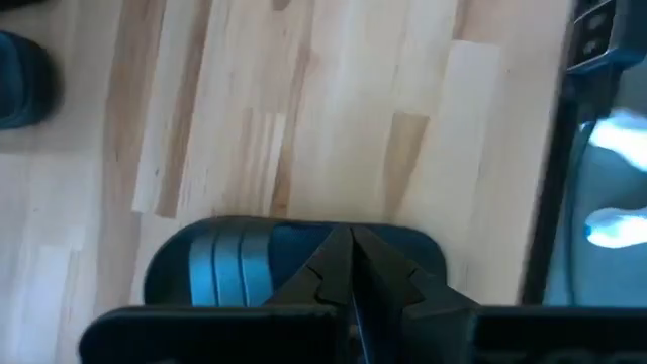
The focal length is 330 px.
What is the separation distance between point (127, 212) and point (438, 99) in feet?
1.03

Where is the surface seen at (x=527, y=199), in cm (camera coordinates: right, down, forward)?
(18.2, 1.3, 29.4)

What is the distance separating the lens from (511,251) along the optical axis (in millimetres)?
294

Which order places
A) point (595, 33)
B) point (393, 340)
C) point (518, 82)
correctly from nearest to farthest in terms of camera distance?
point (393, 340), point (595, 33), point (518, 82)

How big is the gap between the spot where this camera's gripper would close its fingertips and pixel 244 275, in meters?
0.16

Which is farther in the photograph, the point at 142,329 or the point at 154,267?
the point at 154,267

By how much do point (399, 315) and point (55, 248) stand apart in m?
0.39

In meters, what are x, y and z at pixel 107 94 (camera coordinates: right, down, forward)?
(-0.213, -0.088, 0.316)

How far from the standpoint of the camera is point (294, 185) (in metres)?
0.31

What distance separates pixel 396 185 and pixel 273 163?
0.381ft

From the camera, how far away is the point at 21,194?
1.060 ft

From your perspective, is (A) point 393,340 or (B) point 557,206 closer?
(A) point 393,340

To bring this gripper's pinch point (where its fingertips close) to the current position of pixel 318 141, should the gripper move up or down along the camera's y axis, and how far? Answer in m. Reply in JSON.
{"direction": "up", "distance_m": 0.060}

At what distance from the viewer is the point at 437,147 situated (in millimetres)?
299

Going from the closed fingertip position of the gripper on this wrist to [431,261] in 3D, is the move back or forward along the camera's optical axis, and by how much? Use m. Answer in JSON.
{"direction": "forward", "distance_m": 0.168}

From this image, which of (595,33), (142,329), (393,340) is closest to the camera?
(142,329)

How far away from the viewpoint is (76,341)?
0.32 m

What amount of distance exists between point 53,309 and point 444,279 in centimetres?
37.9

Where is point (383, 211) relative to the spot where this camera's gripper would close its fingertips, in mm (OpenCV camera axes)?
(43, 6, 192)

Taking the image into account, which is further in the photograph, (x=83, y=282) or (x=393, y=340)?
(x=83, y=282)

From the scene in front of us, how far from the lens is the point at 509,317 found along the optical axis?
0.04 m

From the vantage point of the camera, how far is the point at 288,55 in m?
0.31

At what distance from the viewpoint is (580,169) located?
0.29 m

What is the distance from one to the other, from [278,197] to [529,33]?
0.27m

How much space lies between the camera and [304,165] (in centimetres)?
30.6

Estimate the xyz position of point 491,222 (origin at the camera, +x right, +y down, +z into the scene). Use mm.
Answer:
(151, 35, 295)

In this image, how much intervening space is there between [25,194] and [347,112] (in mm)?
329
